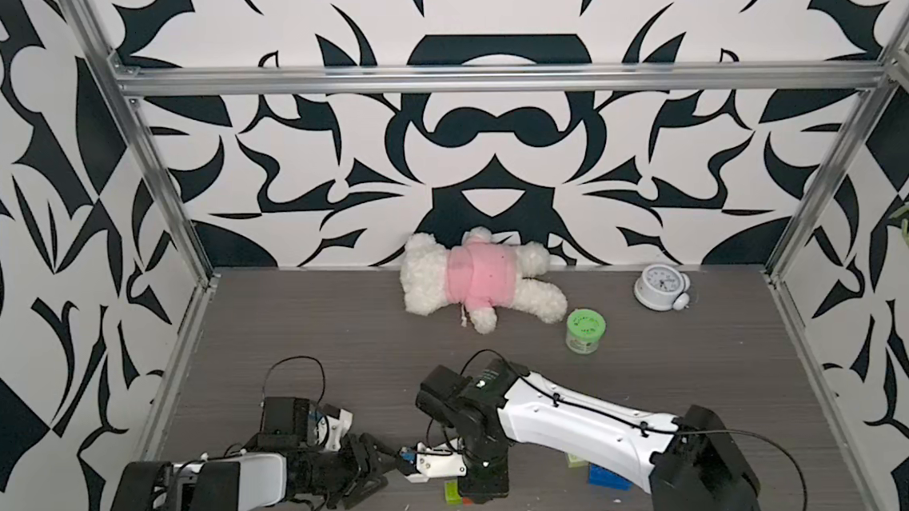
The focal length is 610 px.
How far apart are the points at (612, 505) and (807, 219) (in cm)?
68.7
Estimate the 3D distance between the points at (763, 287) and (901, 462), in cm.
42.0
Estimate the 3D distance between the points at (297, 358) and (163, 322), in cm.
48.3
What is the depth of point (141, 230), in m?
1.06
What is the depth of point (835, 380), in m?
1.11
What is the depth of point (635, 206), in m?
1.17
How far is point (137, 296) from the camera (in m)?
1.04
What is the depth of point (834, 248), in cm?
110.4
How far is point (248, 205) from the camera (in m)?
1.16
